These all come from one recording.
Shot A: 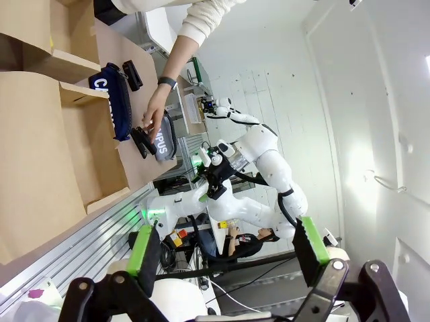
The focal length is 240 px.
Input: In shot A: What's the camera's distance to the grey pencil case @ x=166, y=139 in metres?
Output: approx. 1.01 m
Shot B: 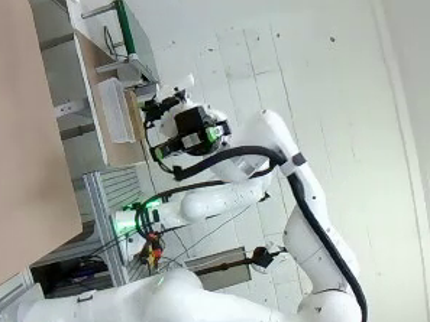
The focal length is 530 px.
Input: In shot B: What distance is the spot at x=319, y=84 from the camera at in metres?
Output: approx. 3.38 m
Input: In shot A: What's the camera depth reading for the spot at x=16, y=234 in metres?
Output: approx. 0.21 m
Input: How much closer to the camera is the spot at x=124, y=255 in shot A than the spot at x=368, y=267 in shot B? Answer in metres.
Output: 2.65 m
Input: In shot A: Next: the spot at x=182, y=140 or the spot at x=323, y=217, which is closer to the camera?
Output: the spot at x=182, y=140
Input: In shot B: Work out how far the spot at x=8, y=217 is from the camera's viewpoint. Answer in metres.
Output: approx. 0.82 m
